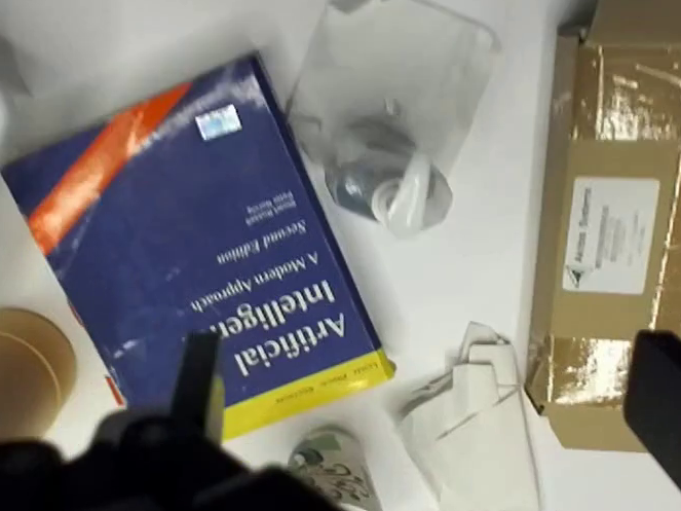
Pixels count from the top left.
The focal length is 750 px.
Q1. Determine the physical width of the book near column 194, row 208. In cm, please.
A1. About 18.4cm.

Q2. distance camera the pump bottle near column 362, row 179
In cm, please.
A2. About 47.2cm.

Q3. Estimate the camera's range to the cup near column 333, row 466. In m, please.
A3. About 0.532m.

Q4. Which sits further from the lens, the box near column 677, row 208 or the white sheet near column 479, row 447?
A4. The white sheet.

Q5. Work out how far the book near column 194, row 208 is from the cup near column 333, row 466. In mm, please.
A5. About 206mm.

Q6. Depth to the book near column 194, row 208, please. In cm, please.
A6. About 49.4cm.

